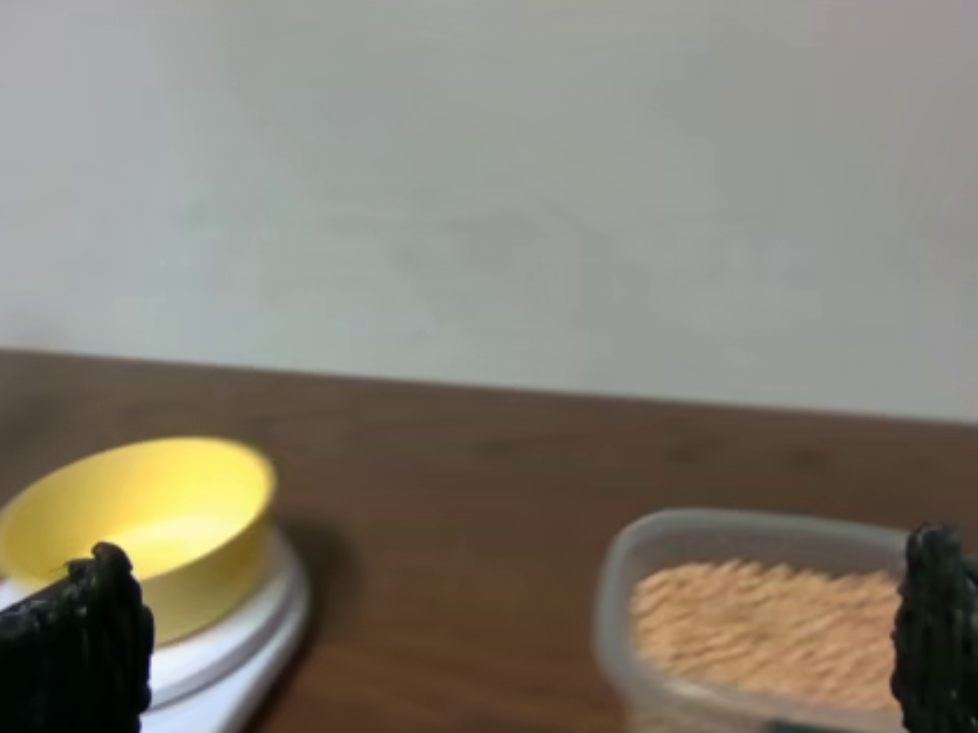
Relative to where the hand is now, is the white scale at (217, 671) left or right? left
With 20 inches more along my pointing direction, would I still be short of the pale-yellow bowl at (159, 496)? nope
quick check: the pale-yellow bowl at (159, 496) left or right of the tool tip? left
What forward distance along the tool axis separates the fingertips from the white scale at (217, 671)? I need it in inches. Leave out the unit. 6.4
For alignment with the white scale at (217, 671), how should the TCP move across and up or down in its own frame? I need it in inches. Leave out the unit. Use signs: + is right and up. -4.9, -7.3
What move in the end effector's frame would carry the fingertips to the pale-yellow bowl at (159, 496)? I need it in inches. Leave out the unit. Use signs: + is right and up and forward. -7.2, -6.2, 9.9
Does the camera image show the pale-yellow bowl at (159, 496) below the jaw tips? nope
